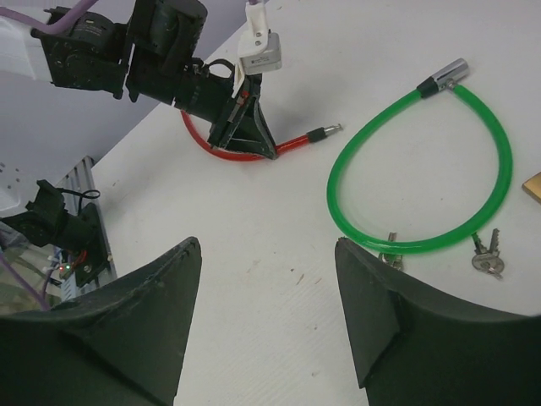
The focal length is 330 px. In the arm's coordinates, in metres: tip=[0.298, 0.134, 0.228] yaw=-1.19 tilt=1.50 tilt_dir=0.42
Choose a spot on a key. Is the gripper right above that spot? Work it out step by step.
Key: at (487, 261)
Going straight down, the gripper lands at: (377, 340)
Offset right in the image ≈ 0.108 m
Offset up in the image ≈ 0.055 m
Image right, in the arm's axes = (cos(yaw), sin(yaw)) = (cos(-1.19), sin(-1.19)) = (0.372, -0.928)
Image up, in the arm's axes = (-sin(yaw), cos(yaw)) = (0.928, 0.372)
Move = offset right * image right + offset up * image up = 0.108 * (0.372, -0.928) + 0.055 * (0.928, 0.372) = (0.091, -0.080) m
Goal = tip + move = (0.298, 0.134) + (0.091, -0.080) = (0.389, 0.054) m
Distance to move = sqrt(0.091^2 + (-0.080)^2) = 0.121 m
Lined up (within 0.02 m)? 0.121 >= 0.02, so no
